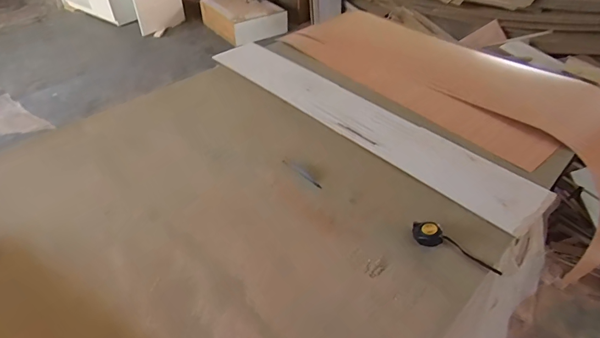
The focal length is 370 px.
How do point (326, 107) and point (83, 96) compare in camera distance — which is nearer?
point (326, 107)

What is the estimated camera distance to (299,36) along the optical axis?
1.798 metres

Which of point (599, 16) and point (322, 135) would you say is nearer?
point (322, 135)

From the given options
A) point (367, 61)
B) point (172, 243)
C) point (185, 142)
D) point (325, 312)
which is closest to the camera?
point (325, 312)

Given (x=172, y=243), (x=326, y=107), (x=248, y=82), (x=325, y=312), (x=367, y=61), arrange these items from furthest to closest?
(x=367, y=61) → (x=248, y=82) → (x=326, y=107) → (x=172, y=243) → (x=325, y=312)

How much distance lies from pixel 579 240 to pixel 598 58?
104.3 cm

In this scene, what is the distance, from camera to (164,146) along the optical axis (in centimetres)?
111.9

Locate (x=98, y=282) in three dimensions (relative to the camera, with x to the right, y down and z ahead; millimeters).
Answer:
(-417, 233, 774)

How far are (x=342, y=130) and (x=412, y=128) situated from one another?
22.2 cm

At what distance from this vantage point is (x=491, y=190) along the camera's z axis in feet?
3.265

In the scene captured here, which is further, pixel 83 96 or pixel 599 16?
pixel 83 96

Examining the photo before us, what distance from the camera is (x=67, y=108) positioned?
94.28 inches

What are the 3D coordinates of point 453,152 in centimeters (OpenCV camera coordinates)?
(44.7, -4.9, 109.0)

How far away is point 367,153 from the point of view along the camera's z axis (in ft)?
3.652

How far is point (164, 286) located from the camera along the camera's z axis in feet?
2.559

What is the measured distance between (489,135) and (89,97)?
92.82 inches

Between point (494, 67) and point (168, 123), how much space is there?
1.214 metres

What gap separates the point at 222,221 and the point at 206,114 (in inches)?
19.78

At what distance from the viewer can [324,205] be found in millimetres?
981

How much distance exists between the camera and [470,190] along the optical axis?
0.978 m

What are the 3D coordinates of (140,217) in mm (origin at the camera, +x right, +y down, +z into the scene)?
(-389, 119, 913)

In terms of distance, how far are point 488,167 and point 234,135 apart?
0.754 m

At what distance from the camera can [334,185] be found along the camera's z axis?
1042 mm
